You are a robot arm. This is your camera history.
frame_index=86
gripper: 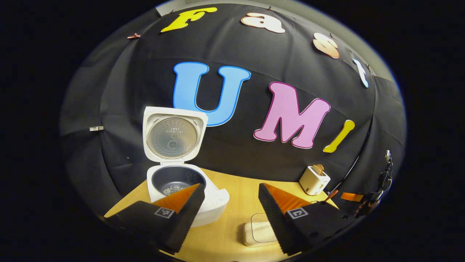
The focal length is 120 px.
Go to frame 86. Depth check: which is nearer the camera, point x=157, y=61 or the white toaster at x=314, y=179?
Point x=157, y=61
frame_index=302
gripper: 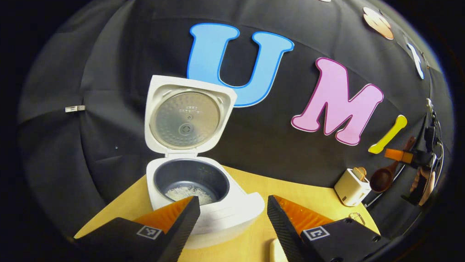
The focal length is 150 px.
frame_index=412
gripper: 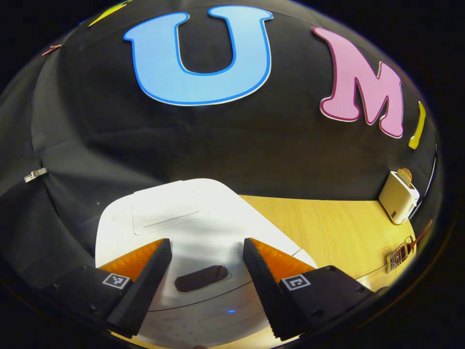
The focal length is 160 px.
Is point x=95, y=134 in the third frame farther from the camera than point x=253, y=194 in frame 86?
No
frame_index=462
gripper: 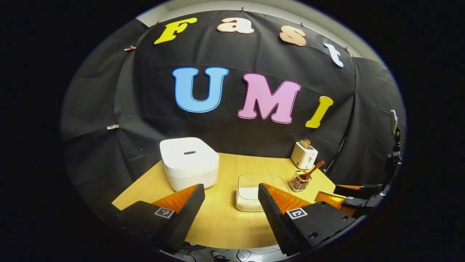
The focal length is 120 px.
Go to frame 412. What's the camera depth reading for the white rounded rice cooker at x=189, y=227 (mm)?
186 millimeters
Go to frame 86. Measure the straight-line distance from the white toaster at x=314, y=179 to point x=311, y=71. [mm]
686 millimeters
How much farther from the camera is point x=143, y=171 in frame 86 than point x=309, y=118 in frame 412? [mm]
300 millimeters
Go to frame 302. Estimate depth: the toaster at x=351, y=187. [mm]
497 millimeters
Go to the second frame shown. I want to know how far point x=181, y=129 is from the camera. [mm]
403 millimeters
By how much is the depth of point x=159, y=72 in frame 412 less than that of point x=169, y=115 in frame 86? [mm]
122 millimeters
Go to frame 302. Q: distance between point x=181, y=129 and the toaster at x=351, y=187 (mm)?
820 millimeters
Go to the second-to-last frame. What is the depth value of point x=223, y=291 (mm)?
105 millimeters
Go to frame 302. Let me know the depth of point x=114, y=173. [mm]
548 millimeters
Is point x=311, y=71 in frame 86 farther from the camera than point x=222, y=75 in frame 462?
No
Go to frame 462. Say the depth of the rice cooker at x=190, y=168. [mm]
376 millimeters
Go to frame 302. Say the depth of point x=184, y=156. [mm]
443 millimeters
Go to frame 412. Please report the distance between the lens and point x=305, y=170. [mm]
406 millimeters
